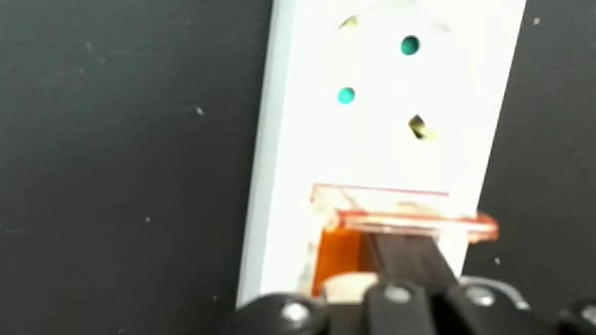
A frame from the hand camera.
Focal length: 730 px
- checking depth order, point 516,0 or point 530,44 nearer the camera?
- Point 516,0.
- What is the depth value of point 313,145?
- 6.9 inches.
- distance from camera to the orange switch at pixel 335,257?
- 6.5 inches.
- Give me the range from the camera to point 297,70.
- 6.7 inches.
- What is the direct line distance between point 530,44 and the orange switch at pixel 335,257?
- 3.4 inches.
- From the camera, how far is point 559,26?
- 8.1 inches.
